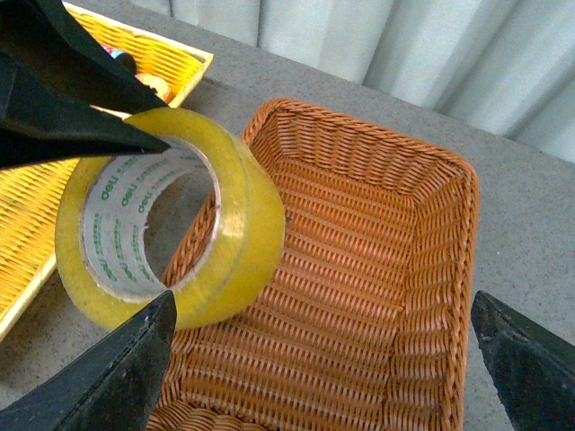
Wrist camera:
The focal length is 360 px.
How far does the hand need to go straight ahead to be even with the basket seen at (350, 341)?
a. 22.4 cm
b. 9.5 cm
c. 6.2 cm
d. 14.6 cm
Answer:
d.
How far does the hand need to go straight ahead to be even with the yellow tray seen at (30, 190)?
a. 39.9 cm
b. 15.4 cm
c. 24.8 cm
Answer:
c.
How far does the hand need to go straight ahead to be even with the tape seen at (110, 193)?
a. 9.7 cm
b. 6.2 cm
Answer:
a.
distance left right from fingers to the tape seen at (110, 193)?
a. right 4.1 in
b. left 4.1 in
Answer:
b.
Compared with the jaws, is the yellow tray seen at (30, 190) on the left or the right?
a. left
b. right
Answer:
a.
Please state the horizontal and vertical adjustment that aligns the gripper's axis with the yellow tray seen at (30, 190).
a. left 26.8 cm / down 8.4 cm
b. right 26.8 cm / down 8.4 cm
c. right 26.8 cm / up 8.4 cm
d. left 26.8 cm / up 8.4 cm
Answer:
a.
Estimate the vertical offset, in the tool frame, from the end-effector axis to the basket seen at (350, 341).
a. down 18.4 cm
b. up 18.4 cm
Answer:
a.
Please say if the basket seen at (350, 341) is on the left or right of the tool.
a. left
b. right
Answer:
b.
